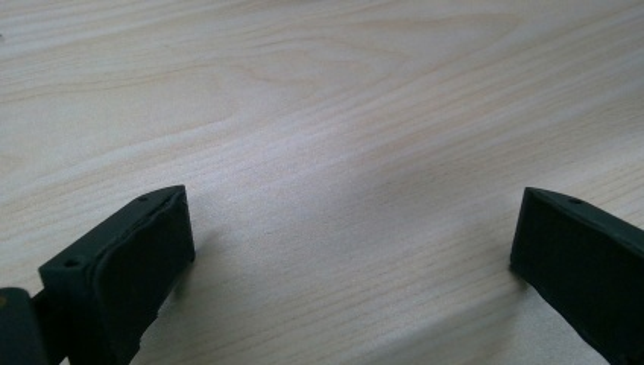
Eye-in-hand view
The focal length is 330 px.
[request] How far into the scene is pixel x=571, y=298, counting from the camera?
A. 1.5 centimeters
B. 15.1 centimeters
C. 6.9 centimeters
D. 3.2 centimeters
[reply] C. 6.9 centimeters
[request] Determine whether pixel x=547, y=318 is positioned at a distance of less than 3.9 centimeters from the camera.
A. No
B. Yes
[reply] A. No
[request] Let me know whether pixel x=550, y=82 is farther from the camera than 5 centimeters.
A. Yes
B. No
[reply] A. Yes
[request] How far away from the viewer does pixel x=404, y=304 sit?
A. 9.0 centimeters
B. 17.6 centimeters
[reply] A. 9.0 centimeters
[request] How far do you reckon pixel x=550, y=82 is from pixel x=620, y=105?
[reply] 2.5 centimeters
